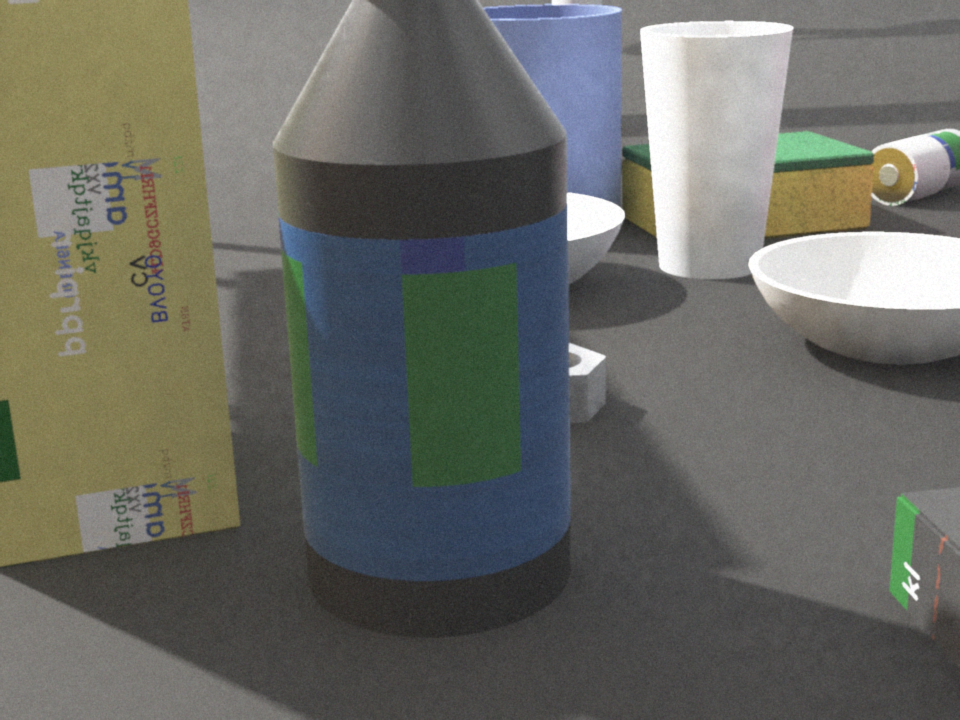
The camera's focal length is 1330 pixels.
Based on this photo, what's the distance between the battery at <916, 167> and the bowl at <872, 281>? About 19.2 cm, straight-line.
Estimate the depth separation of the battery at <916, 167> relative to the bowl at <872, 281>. Approximately 16.4 cm.
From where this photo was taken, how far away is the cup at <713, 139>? 56.7 cm, roughly.
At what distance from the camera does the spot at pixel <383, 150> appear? Estimated at 27.8 cm.
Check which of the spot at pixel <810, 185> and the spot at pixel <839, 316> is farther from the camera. The spot at pixel <810, 185> is the farther one.
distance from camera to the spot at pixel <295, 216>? The camera is 29.4 cm from the spot at pixel <295, 216>.
